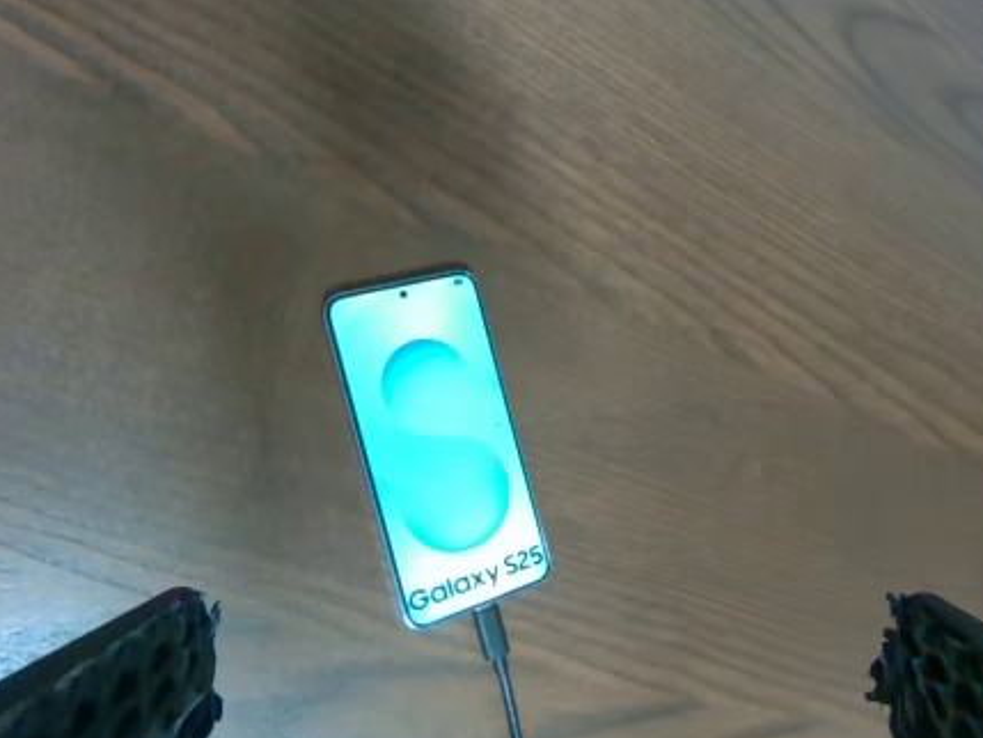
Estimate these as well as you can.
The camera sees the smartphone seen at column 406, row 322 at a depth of 322 mm.
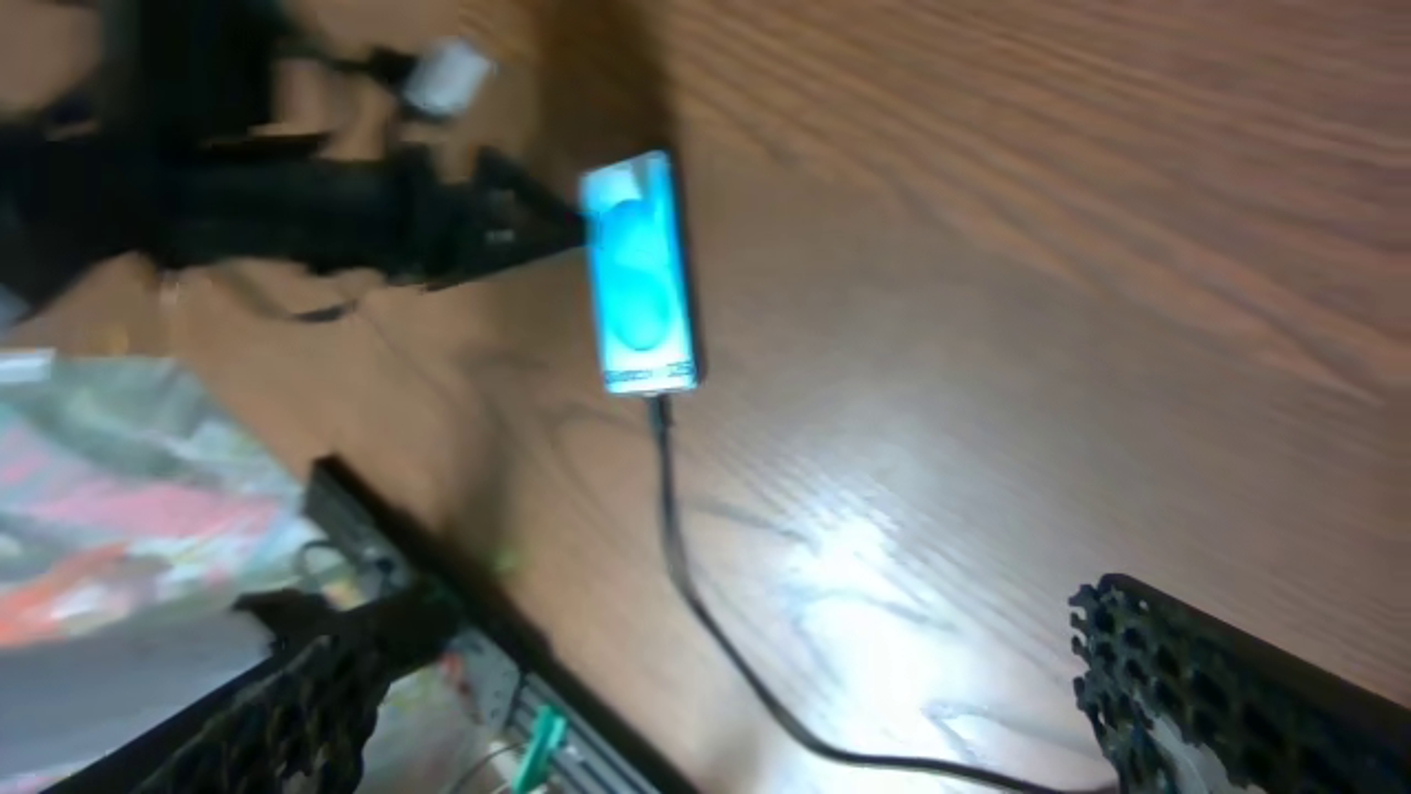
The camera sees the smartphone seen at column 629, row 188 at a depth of 437 mm.
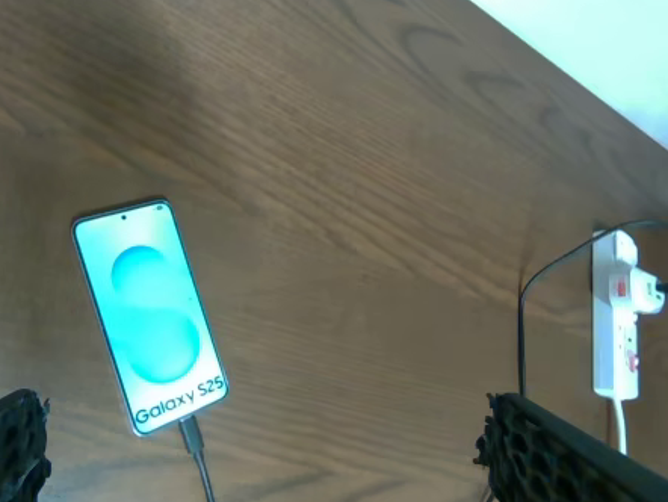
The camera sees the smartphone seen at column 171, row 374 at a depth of 326 mm.
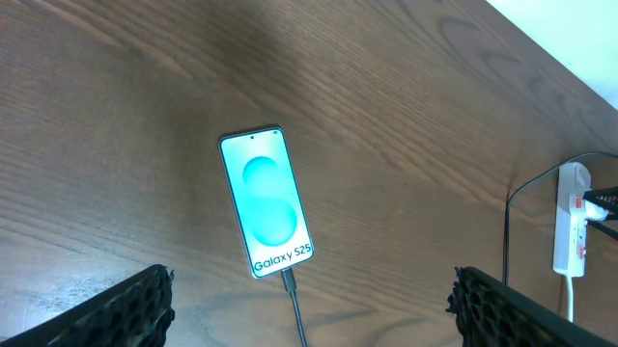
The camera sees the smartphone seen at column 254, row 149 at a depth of 321 mm.
